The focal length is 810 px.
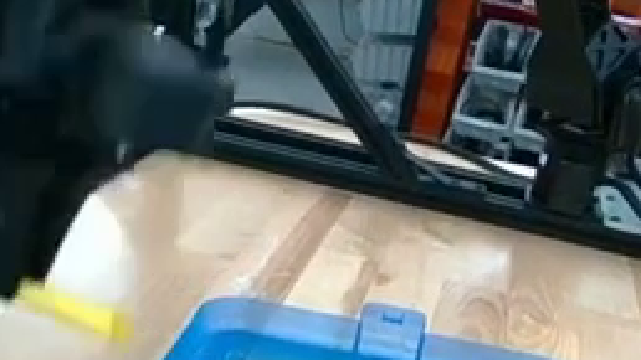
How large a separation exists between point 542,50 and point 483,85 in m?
1.504

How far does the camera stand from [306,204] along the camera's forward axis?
2.100 ft

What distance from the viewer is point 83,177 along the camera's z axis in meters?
0.349

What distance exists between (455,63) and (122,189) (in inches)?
71.61

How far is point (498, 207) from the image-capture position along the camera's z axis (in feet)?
2.143

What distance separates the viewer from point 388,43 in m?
2.427

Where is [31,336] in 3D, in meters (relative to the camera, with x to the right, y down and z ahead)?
(-0.153, 0.083, 0.415)

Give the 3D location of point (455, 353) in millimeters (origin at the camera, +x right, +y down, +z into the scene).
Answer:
(75, 96, 439)

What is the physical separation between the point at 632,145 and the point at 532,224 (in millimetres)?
94

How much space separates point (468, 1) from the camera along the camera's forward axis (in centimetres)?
227.4

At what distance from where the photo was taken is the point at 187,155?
702 millimetres

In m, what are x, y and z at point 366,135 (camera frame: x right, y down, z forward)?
(0.037, -0.035, 0.669)

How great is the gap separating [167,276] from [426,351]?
0.553ft

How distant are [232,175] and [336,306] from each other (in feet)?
0.700

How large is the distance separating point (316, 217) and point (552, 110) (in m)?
0.199

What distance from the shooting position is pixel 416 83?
2392 mm

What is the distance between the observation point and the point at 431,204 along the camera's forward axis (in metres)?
0.668

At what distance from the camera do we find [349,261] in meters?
0.557
